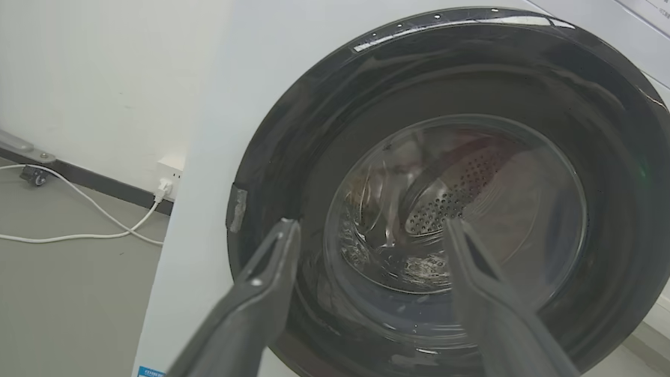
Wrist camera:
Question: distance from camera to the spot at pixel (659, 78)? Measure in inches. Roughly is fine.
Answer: It's roughly 15 in from the lens.

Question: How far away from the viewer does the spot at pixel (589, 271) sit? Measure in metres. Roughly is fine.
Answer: It's about 0.40 m away.

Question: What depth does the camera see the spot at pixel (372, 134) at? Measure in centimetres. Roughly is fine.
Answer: The spot at pixel (372, 134) sits about 37 cm away.

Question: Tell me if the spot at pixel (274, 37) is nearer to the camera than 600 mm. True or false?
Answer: true

